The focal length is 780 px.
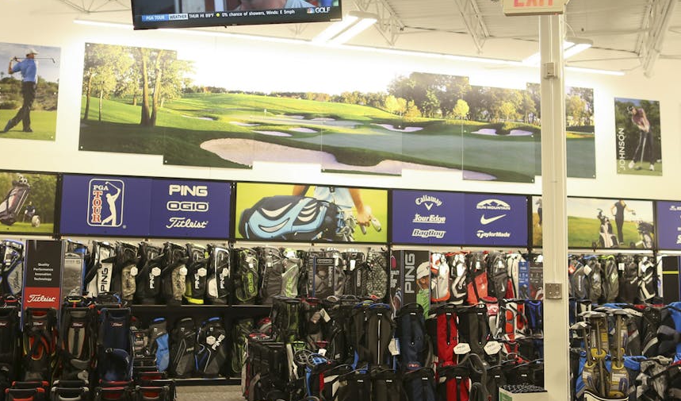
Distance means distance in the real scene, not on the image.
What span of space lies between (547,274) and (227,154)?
26.5ft

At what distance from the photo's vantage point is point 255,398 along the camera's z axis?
7381mm

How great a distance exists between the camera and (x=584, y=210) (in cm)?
1365

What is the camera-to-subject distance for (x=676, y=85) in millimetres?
14821

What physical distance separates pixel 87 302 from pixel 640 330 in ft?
21.4

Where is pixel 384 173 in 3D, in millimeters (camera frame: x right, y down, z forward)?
(737, -453, 13114)

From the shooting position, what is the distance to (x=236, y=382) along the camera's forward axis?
11275 mm

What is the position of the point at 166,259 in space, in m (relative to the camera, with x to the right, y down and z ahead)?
(-2.43, 0.82, 11.13)

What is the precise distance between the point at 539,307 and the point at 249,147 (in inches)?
203

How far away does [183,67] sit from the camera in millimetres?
12482

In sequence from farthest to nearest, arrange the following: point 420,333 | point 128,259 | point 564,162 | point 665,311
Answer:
point 128,259, point 665,311, point 420,333, point 564,162

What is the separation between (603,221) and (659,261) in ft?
3.97

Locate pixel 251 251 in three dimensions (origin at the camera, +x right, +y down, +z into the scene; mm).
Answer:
(-1281, 735, 11479)

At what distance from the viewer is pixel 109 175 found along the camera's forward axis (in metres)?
11.6

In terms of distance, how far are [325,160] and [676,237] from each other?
659cm

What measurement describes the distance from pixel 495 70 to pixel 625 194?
11.1 feet

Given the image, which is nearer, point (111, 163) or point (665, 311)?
point (665, 311)

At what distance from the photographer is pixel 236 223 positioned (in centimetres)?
1196

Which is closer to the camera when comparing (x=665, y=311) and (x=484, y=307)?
(x=484, y=307)

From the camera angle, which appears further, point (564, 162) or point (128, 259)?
point (128, 259)

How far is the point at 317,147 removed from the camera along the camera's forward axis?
505 inches

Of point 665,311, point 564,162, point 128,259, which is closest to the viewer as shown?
point 564,162

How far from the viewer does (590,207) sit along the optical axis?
13690 millimetres
